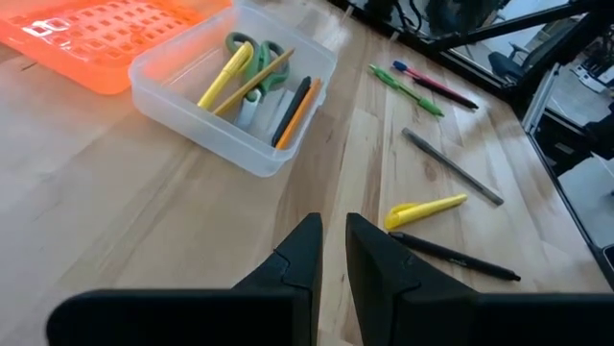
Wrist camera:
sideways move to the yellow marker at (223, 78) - left by 9.0 centimeters
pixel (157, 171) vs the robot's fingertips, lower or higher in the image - higher
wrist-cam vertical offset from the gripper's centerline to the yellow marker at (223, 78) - up by 4.2 centimeters
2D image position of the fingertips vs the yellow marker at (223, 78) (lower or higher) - lower
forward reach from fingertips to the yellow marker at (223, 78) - 20.2 centimeters
